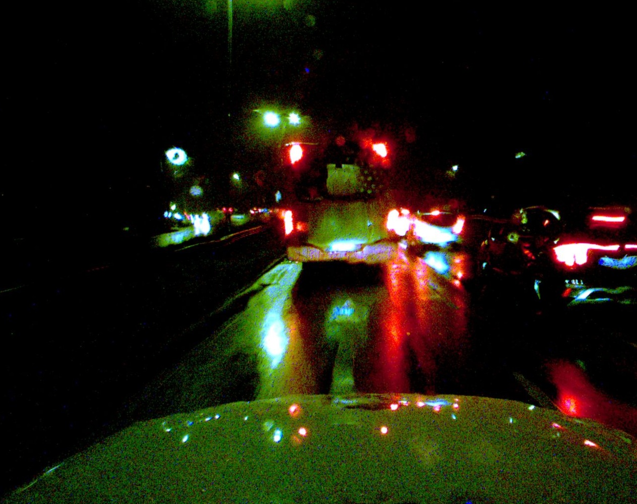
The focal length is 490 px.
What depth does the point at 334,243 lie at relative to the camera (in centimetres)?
1094

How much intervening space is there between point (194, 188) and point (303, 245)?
72752 millimetres

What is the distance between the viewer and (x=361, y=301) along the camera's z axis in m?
10.9

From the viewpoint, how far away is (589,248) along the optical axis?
5830 mm

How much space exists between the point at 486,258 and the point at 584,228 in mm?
3318

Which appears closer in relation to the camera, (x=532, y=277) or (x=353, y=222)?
(x=532, y=277)

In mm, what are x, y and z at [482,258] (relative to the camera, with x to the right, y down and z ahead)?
(3175, 123, 9269)

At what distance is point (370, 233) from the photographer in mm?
10823

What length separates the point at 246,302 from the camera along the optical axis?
8494 millimetres

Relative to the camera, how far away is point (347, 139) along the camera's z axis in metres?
10.8

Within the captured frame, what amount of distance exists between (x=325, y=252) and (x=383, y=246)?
132 cm

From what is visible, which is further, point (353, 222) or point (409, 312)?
point (353, 222)

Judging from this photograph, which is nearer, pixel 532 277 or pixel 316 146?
pixel 532 277

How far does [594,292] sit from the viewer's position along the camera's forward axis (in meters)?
5.83

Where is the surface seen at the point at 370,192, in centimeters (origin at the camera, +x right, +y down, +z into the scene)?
(115, -131, 1076)

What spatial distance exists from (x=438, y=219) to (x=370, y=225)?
7793 mm

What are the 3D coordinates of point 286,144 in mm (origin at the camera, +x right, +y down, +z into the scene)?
(-706, -2342, 10737)

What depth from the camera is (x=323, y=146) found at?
10677mm

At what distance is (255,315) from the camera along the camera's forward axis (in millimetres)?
7416

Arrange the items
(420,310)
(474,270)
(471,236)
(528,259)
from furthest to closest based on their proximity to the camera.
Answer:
(471,236) > (474,270) > (420,310) > (528,259)

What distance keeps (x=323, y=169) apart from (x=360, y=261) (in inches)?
85.8

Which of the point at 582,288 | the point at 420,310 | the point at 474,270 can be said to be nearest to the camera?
the point at 582,288

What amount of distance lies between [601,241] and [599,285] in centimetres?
53
